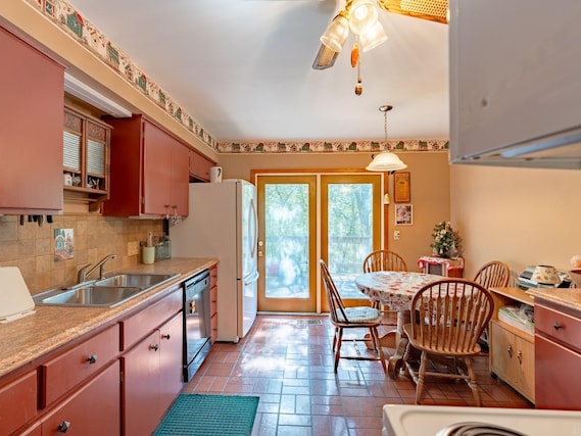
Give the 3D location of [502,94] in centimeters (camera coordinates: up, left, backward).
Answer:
(14, -23, -37)

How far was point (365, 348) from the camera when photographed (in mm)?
3247

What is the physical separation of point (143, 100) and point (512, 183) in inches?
130

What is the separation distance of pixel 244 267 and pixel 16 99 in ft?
7.95

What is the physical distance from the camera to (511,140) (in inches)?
14.5

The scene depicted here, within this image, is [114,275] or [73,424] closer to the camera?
[73,424]

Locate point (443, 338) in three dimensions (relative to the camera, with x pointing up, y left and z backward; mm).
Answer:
(-815, -1035, -2253)

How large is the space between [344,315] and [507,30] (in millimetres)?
2625

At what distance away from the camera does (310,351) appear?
10.4 ft

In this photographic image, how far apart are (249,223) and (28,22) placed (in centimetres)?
251

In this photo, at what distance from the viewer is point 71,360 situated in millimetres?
1243

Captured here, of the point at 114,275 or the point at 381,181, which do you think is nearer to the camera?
the point at 114,275

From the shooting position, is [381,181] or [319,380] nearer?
[319,380]

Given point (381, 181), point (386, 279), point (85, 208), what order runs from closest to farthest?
point (85, 208) < point (386, 279) < point (381, 181)

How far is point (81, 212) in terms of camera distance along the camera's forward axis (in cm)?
222

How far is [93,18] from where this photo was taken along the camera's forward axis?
1.70 metres

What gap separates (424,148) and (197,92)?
3.02m

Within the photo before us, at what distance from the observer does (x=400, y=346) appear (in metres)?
2.88

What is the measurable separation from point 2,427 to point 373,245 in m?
4.01

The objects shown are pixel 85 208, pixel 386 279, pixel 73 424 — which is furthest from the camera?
pixel 386 279

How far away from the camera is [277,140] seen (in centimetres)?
440

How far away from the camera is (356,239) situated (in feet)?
14.7

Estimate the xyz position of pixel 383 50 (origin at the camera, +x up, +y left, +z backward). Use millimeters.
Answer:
(1032, -572, -2047)
